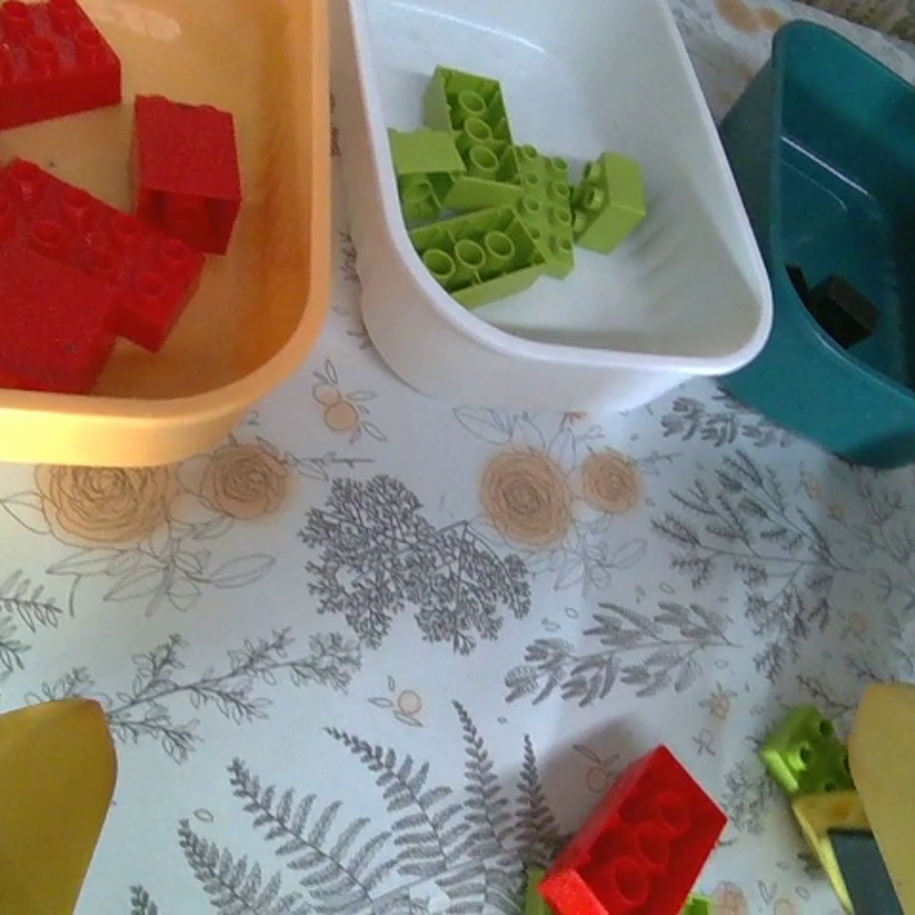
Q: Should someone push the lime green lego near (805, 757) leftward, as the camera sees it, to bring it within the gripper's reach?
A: yes
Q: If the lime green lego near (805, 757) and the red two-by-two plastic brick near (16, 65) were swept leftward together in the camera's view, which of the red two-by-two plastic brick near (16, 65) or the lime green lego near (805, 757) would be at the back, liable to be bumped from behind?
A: the lime green lego
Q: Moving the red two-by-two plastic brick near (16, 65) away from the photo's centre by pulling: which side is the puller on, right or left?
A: left
